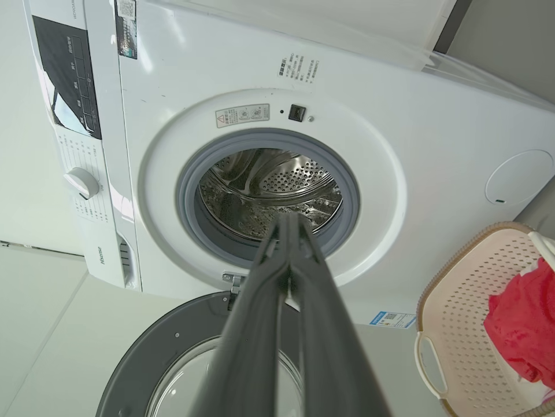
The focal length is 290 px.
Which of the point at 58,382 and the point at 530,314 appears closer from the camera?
the point at 530,314

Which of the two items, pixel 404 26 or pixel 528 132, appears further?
pixel 404 26

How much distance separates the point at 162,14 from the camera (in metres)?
0.337

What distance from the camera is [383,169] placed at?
1.585 feet

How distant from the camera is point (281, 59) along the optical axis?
36.3 cm

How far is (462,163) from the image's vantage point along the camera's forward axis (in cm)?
45.4

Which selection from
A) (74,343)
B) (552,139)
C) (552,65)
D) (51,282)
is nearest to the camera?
(552,139)

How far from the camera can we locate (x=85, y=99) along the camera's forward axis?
0.417 metres

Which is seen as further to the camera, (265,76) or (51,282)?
(51,282)

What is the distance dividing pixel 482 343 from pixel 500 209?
10.58 inches

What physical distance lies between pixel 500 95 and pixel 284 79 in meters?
0.308

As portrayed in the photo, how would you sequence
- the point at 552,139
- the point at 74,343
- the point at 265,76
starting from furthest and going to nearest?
the point at 74,343 > the point at 552,139 > the point at 265,76

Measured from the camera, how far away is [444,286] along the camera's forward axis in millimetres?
555

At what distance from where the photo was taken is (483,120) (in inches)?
16.13

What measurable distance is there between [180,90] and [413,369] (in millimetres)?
896

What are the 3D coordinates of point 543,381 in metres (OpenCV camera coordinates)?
(0.398, 0.260, 0.397)

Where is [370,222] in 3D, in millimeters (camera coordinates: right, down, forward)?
(183, 27, 559)

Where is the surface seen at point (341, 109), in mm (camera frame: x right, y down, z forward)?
(92, -144, 411)

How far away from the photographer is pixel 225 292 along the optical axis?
0.651 metres

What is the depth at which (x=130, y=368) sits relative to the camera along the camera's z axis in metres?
0.536

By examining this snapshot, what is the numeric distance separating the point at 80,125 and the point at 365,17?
2.655 feet

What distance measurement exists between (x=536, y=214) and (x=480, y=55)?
1.544ft

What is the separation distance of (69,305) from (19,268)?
11.40 inches
